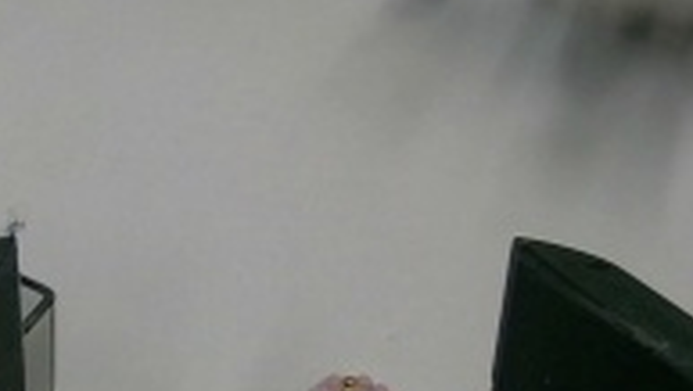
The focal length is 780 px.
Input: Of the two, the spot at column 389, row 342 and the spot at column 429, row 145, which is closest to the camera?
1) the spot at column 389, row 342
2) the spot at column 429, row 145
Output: 1
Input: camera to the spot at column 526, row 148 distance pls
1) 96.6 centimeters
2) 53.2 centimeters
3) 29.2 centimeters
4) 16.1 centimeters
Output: 3
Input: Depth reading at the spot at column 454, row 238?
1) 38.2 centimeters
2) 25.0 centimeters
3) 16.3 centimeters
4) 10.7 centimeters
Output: 2
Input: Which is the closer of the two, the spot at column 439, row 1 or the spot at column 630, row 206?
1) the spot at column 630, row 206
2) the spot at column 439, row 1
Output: 1
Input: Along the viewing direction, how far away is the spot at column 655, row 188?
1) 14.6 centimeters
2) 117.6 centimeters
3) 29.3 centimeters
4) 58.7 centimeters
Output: 3
